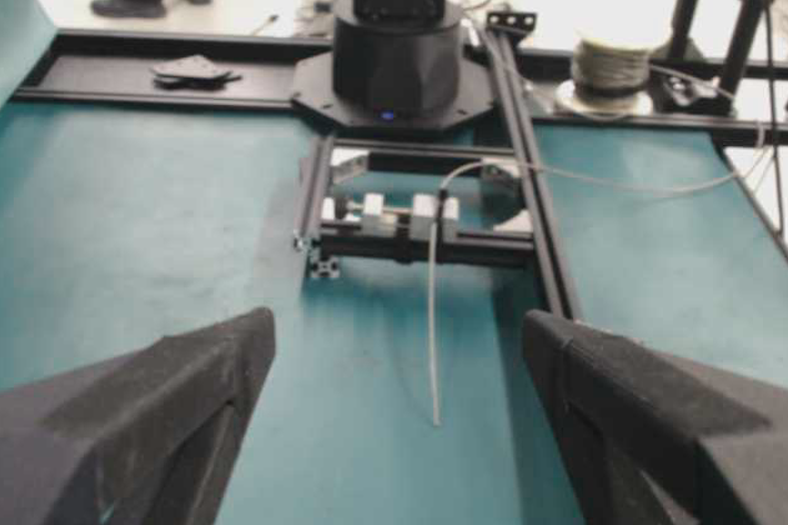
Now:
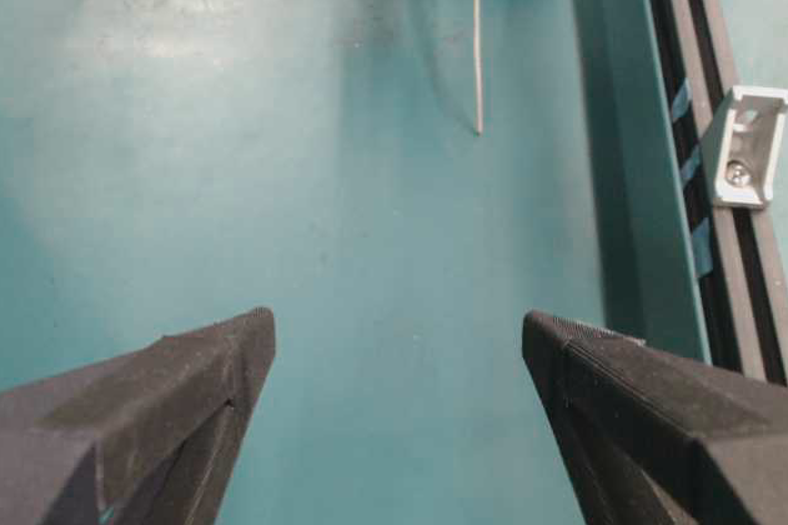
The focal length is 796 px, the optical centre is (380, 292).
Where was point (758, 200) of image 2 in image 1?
hidden
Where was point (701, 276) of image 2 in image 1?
hidden
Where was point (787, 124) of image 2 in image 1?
hidden
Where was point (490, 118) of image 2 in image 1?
[443, 417]
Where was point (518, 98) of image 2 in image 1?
[462, 404]
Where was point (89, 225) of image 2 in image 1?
hidden
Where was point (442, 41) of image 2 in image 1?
[410, 367]
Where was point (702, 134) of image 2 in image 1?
hidden
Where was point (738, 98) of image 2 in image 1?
hidden
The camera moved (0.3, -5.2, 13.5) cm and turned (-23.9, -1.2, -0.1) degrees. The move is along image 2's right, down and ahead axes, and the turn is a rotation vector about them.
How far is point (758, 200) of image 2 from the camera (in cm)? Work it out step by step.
In image 1: hidden, so can't triangulate
Depth by eye ≈ 25.6 cm
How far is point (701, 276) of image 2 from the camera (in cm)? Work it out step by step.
In image 1: hidden, so can't triangulate
Depth by eye ≈ 26.3 cm
